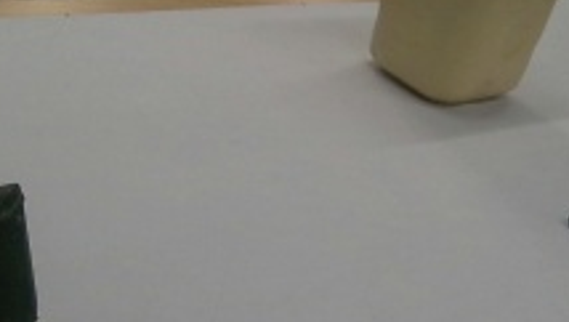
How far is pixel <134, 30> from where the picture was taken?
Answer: It's about 0.398 m away.
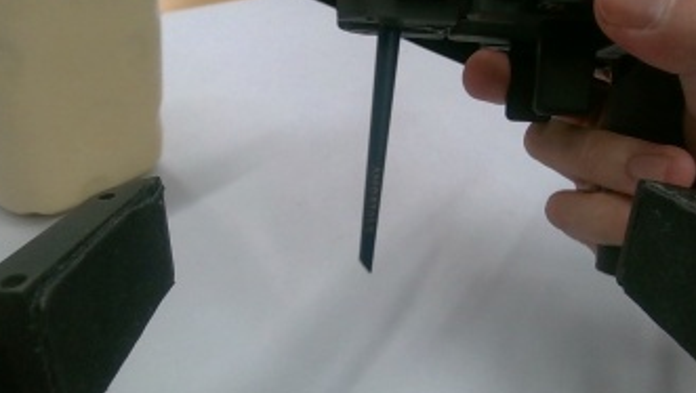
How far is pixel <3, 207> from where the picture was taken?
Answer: It's about 0.207 m away.
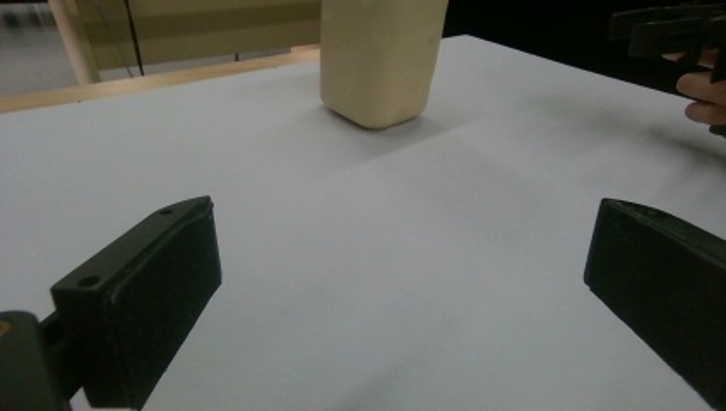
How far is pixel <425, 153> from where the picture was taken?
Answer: It's about 0.310 m away.
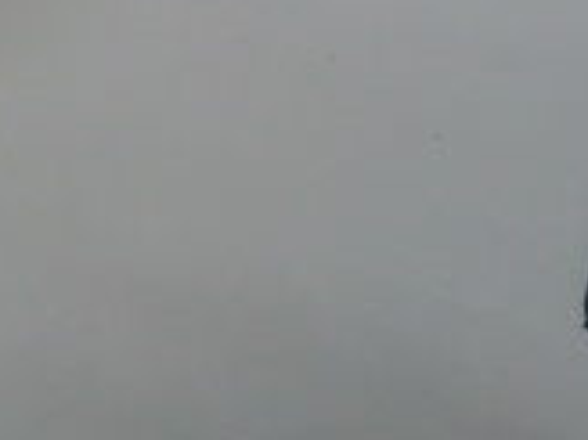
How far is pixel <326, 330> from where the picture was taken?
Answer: It's about 0.193 m away.
